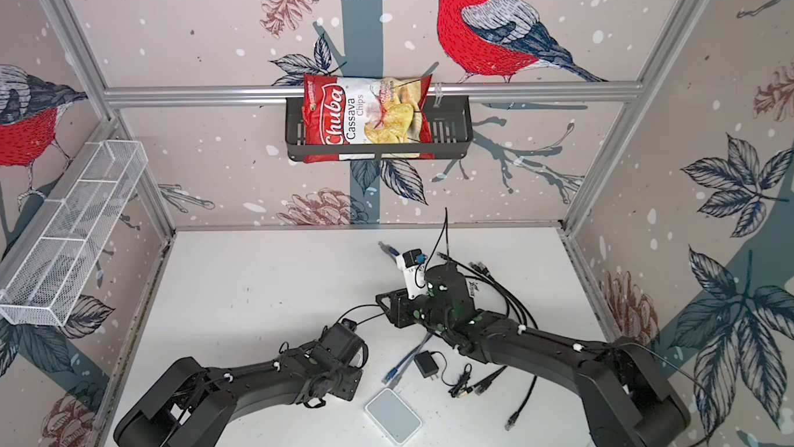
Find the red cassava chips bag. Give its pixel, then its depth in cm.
(337, 108), 90.7 cm
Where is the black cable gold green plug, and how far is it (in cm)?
(474, 266), 114.2 cm
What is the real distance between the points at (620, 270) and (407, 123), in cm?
66.3
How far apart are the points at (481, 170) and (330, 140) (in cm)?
47.8
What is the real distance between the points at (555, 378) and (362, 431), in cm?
43.8
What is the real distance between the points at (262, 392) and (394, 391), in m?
0.42
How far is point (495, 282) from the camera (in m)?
1.11
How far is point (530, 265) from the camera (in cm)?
116.1
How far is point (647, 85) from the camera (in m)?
0.94
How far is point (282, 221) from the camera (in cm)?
128.2
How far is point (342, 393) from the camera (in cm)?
82.5
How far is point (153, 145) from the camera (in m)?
1.09
